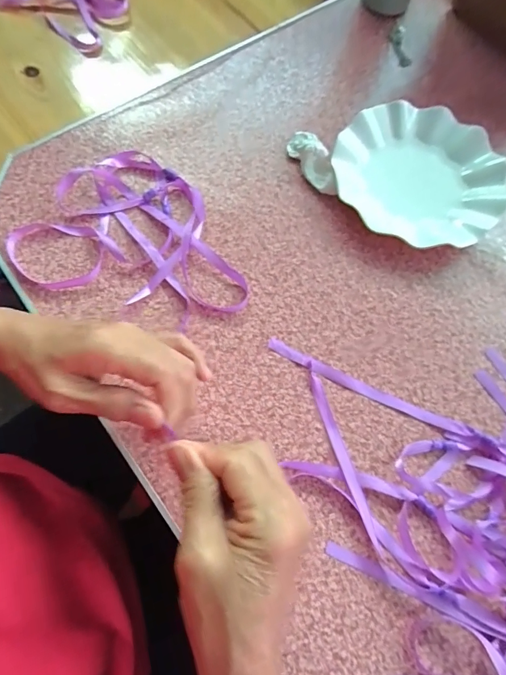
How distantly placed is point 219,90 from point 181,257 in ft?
0.772

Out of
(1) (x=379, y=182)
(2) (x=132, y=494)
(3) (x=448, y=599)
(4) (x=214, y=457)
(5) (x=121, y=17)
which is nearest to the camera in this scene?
(4) (x=214, y=457)

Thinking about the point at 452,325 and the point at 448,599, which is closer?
the point at 448,599

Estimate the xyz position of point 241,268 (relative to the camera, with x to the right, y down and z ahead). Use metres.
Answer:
(-0.012, -0.070, 0.381)

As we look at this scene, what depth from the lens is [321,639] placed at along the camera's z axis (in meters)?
0.276

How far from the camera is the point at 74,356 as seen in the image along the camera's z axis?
8.81 inches

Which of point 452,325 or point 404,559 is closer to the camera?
point 404,559

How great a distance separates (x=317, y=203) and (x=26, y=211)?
308 millimetres

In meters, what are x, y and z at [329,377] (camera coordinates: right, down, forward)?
(0.071, 0.037, 0.347)

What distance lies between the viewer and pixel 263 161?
0.429m

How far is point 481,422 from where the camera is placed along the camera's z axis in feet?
1.121

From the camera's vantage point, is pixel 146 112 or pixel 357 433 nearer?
pixel 357 433

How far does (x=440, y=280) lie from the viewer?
1.268 ft

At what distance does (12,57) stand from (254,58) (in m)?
0.314

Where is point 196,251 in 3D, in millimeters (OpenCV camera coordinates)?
(-58, -87, 380)

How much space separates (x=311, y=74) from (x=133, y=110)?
0.750ft

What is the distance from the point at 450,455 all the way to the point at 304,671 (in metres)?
0.203

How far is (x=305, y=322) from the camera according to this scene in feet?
1.195

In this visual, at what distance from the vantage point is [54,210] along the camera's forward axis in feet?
1.287

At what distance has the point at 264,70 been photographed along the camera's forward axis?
47.3 cm

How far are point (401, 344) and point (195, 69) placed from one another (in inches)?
16.16

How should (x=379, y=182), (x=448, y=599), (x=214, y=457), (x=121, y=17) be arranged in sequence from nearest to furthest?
(x=214, y=457)
(x=448, y=599)
(x=379, y=182)
(x=121, y=17)

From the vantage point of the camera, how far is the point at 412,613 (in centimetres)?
28.5
